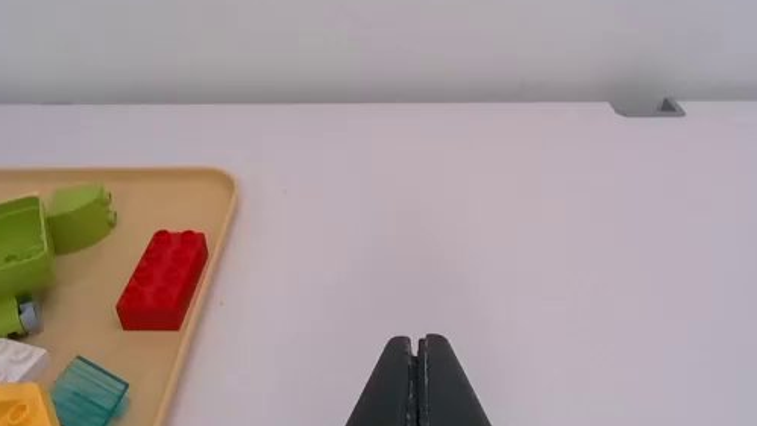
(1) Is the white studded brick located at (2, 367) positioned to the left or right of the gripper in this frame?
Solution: left
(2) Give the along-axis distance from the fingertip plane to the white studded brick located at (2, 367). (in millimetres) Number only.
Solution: 149
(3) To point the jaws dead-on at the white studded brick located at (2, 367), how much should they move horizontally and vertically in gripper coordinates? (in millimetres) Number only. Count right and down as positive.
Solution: [-206, 155]
